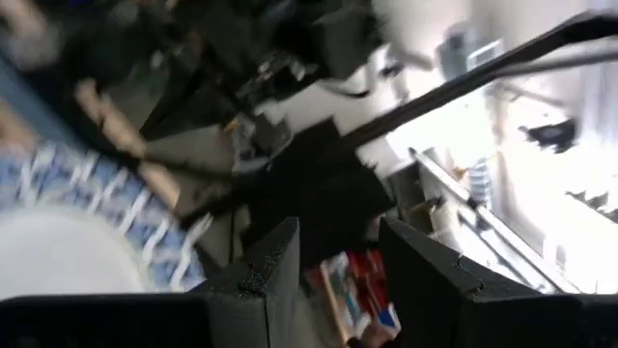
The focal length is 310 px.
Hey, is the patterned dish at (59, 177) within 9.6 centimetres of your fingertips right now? nope
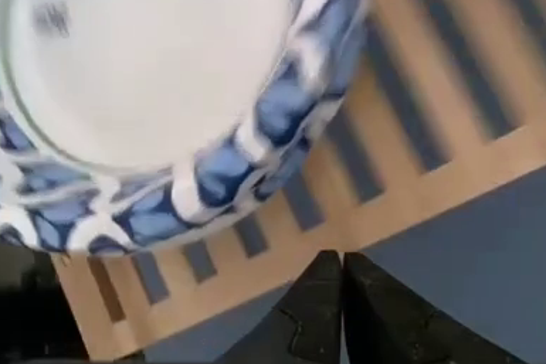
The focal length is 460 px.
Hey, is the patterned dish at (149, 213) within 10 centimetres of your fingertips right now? yep
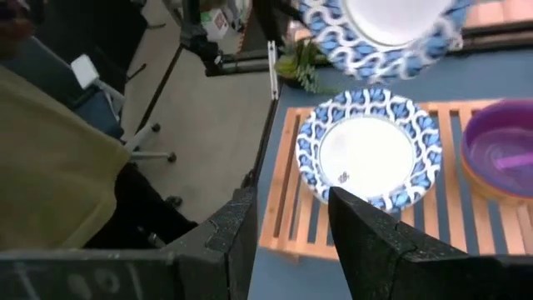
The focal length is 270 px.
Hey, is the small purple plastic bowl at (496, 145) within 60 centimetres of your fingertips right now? yep
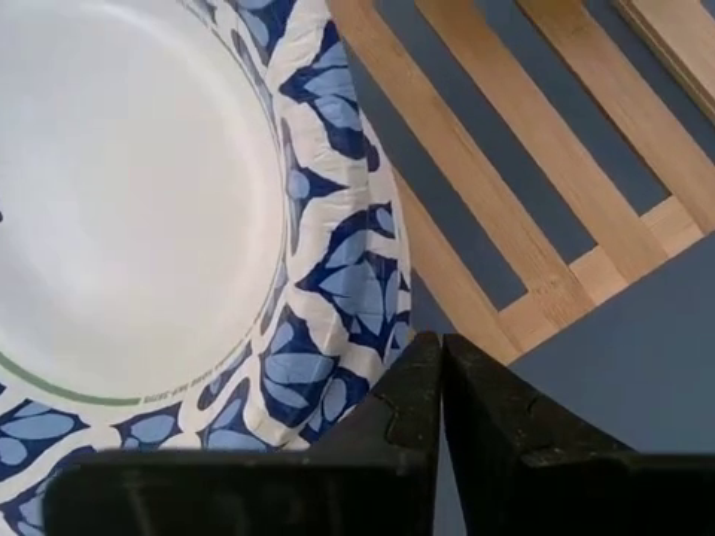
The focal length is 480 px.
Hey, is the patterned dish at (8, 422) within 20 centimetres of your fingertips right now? yep
